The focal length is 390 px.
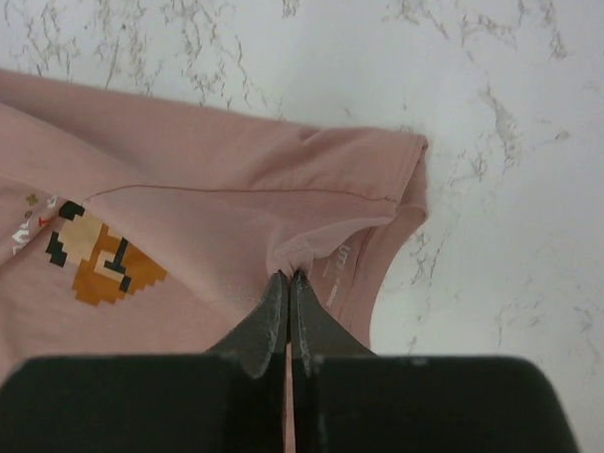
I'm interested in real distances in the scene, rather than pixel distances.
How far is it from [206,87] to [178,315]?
203 millimetres

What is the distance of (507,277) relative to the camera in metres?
0.321

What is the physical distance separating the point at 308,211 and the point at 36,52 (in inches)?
11.86

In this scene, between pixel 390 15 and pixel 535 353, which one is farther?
pixel 390 15

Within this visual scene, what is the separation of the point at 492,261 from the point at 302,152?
0.181 metres

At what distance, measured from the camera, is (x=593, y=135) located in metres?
0.327

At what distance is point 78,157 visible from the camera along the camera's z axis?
1.007 ft

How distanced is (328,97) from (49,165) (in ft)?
0.782

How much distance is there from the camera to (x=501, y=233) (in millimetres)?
324

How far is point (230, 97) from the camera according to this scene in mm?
346

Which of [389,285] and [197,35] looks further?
[197,35]

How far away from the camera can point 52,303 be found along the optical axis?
1.105 feet

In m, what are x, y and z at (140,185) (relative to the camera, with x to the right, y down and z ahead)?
(-0.128, -0.033, 0.307)

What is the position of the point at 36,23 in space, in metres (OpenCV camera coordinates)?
(-0.252, -0.193, 0.363)

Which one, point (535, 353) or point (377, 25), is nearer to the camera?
point (535, 353)

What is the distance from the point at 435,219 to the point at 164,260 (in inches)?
8.61

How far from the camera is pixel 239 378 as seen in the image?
4.0cm

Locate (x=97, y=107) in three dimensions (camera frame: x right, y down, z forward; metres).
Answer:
(-0.183, -0.107, 0.343)

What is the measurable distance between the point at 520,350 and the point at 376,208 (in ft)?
0.544

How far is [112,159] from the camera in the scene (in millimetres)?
319

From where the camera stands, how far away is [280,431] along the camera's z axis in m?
0.063
